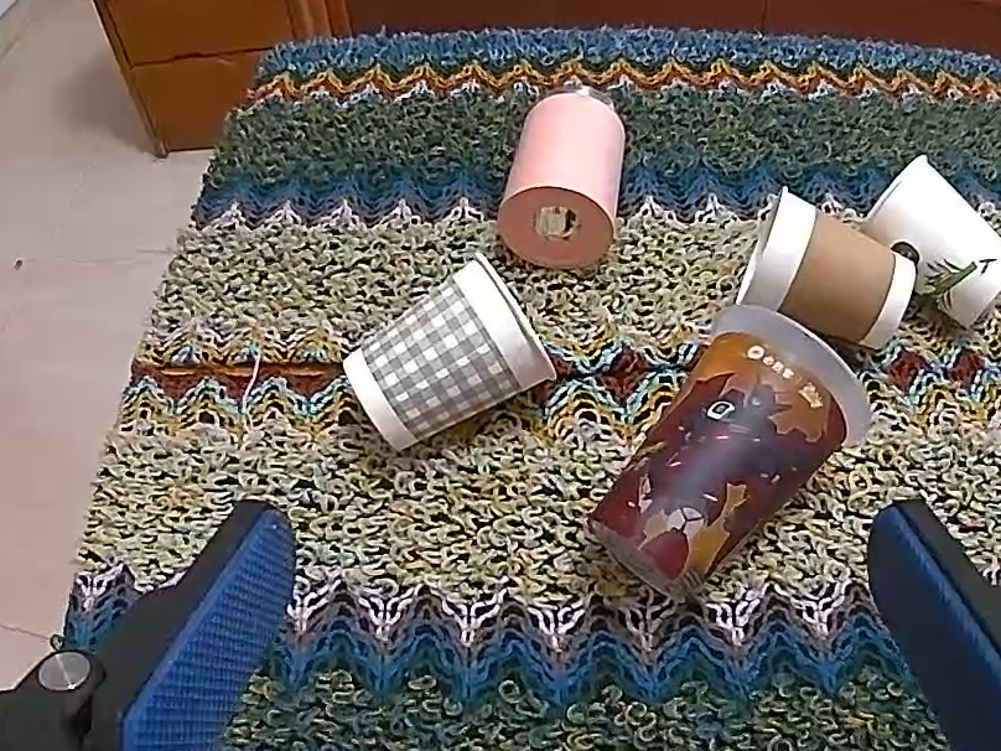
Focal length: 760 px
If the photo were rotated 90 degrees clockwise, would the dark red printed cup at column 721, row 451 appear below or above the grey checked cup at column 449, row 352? below
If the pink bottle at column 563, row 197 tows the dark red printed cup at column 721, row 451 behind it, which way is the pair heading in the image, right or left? left
